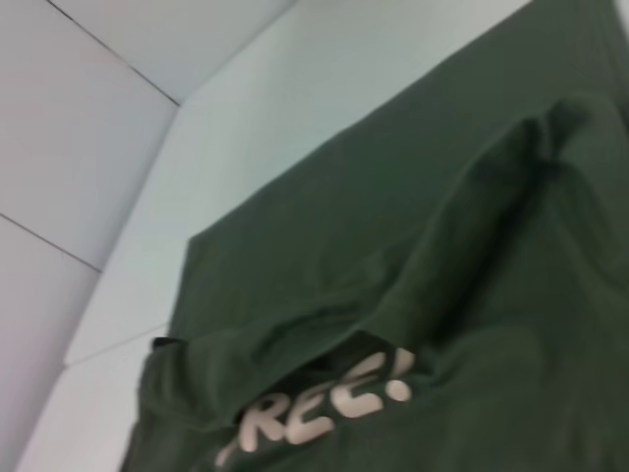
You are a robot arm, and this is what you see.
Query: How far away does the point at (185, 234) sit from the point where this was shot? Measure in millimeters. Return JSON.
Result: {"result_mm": 793}
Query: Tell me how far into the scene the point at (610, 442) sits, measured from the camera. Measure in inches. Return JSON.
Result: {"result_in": 10.1}
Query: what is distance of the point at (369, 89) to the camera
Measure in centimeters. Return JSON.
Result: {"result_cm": 62.7}
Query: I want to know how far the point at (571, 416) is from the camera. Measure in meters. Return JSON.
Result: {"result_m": 0.275}
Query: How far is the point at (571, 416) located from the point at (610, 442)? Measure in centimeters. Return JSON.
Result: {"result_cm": 2.1}
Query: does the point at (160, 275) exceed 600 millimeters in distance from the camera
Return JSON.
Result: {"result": true}
